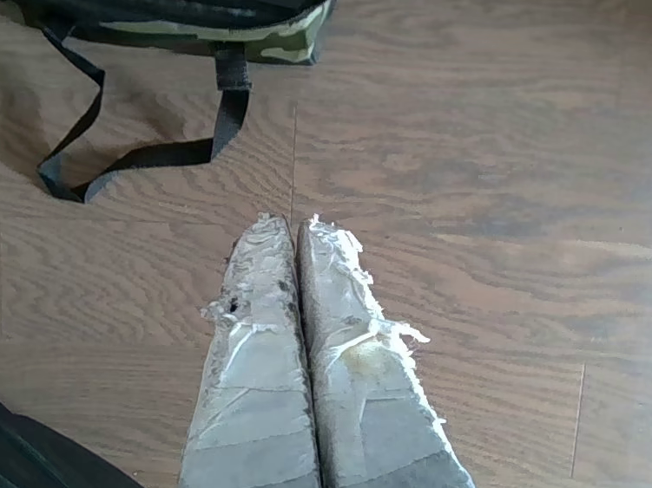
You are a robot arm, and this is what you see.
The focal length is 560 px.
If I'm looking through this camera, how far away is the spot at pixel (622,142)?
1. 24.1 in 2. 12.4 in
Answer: 1.
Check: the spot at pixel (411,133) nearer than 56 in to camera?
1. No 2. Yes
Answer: 2.
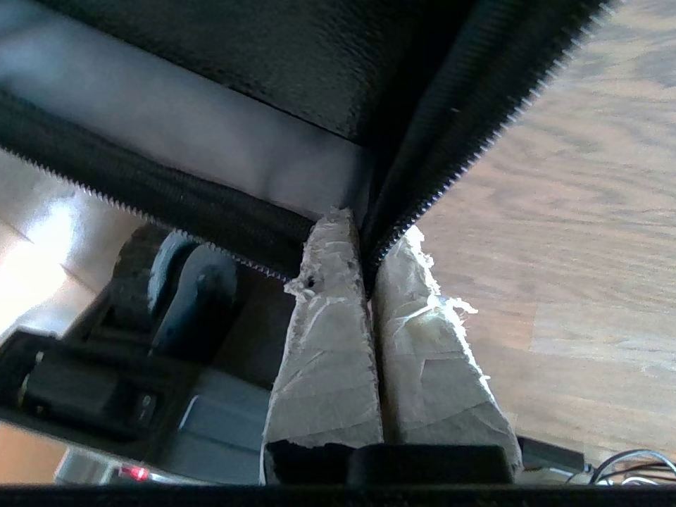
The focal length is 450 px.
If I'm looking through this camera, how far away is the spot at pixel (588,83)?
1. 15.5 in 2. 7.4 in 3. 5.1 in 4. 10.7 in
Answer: 4.
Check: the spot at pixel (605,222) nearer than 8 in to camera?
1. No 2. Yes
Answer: 1.
